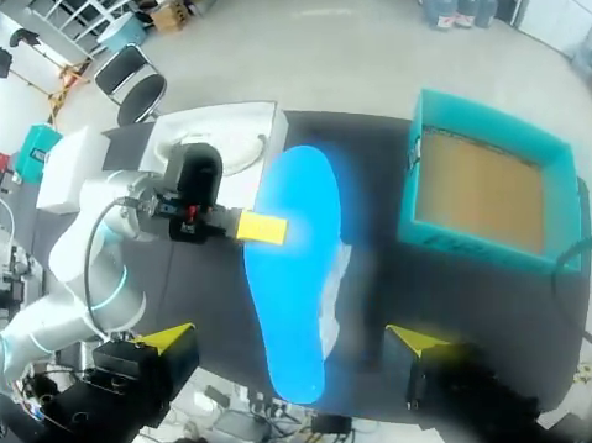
Prompt: Please compute the straight-line distance between the insole near (298, 270) and the spot at pixel (409, 116).
Response: approx. 1478 millimetres

Prompt: What's the range from the camera to the insole near (298, 270)?
Response: approx. 221 millimetres

Prompt: Distance, the spot at pixel (423, 49) to the shoebox near (486, 188)?
Response: approx. 1609 millimetres

Prompt: What distance separates the shoebox near (486, 188) from the camera?
Response: approx. 489 millimetres

Prompt: Q: distance between the spot at pixel (508, 159) and the spot at pixel (331, 93)?
Response: approx. 1245 millimetres

